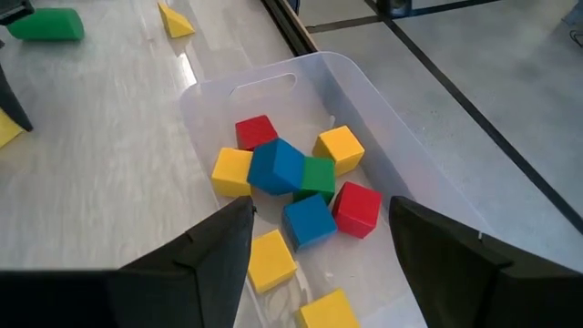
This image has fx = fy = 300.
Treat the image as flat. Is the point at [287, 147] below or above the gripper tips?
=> above
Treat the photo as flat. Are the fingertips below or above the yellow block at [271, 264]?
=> above
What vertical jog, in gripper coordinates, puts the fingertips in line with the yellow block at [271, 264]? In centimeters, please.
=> down 7.6 cm
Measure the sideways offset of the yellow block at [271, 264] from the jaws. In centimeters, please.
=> left 2.3 cm
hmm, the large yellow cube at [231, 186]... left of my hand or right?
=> left
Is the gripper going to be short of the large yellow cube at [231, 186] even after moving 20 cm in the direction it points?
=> no
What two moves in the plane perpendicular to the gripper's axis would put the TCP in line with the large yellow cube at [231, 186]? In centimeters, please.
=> left 5.7 cm and down 4.2 cm
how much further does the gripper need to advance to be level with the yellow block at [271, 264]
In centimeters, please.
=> 6.5 cm
